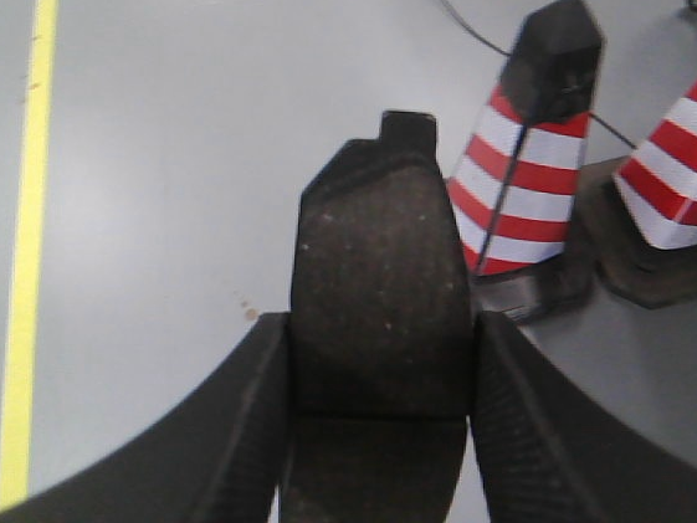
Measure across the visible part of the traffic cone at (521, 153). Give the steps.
Actual size ~ 20.3 cm
Opposite edges: (465, 151), (583, 157)
Apparent size = sqrt((583 - 465)**2 + (157 - 151)**2) = 118 px
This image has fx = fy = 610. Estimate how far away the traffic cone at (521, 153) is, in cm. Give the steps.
Distance from the camera = focal length * actual size / apparent size = 610 * 20.3 / 118 = 104.9 cm
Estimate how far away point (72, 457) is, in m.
1.11
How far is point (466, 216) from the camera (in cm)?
116.6
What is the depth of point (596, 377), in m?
1.19
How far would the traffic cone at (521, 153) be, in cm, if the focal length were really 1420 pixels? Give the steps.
Distance from the camera = focal length * actual size / apparent size = 1420 * 20.3 / 118 = 244.3 cm
